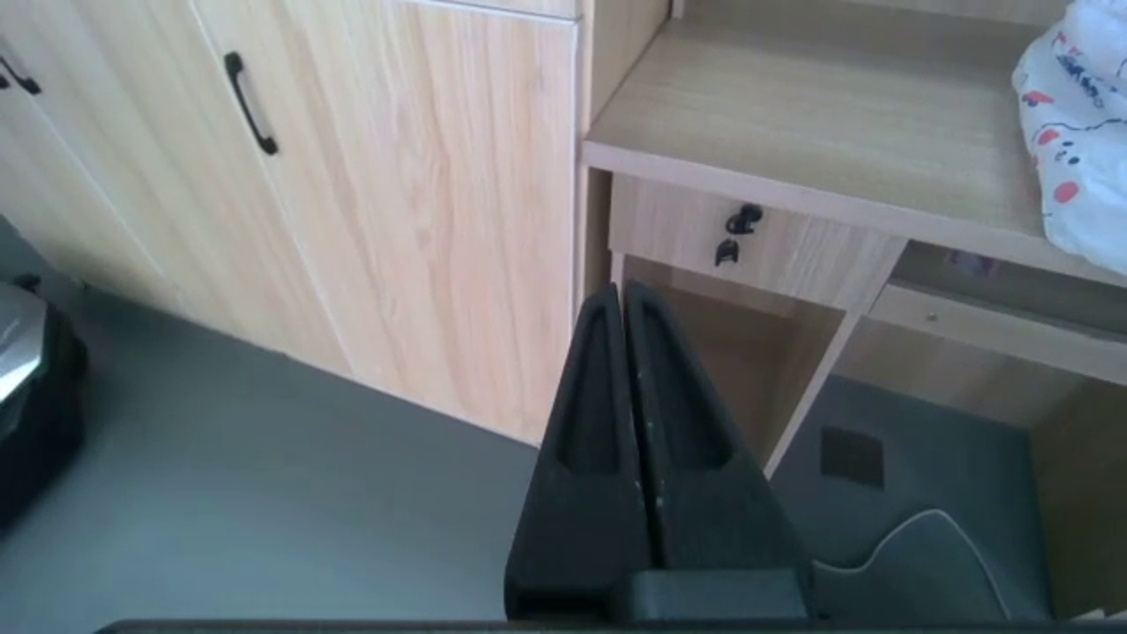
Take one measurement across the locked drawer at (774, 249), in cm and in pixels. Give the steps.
Actual size: about 25.5 cm
Edge pixels: (612, 211), (883, 276)
Apparent size = sqrt((883 - 612)^2 + (276 - 211)^2) = 279 px
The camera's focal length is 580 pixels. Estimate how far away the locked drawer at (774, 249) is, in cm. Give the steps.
Distance = focal length * actual size / apparent size = 580 * 25.5 / 279 = 53.0 cm
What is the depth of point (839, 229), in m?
0.505
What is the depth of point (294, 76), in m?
0.568
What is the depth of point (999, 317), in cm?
50.8
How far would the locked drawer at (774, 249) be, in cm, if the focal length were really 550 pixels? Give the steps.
Distance = focal length * actual size / apparent size = 550 * 25.5 / 279 = 50.3 cm
